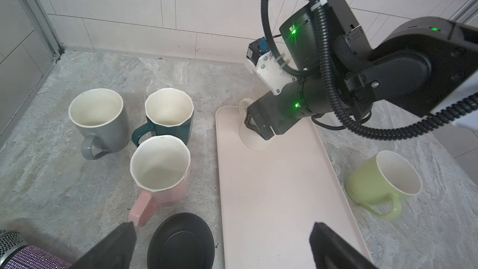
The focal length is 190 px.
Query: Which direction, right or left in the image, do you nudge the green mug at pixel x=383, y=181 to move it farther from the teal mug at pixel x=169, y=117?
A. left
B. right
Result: B
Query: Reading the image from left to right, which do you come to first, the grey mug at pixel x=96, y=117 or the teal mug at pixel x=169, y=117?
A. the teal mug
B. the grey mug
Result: B
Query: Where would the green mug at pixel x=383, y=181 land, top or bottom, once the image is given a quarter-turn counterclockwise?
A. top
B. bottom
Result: A
